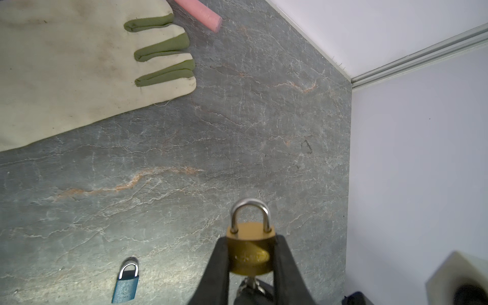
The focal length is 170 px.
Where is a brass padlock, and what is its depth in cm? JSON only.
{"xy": [249, 248], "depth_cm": 8.1}
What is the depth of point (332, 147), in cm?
53.5
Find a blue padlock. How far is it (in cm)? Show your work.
Location: (125, 282)
Opposite edges: (117, 278), (137, 283)
Apparent size = √((137 - 117)² + (283 - 278)²) = 21 px
Actual size ≈ 2.5 cm
Distance from the camera = focal length × actual size / apparent size = 170 × 2.5 / 21 = 20.2 cm
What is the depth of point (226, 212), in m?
0.315
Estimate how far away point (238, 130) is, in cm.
34.4
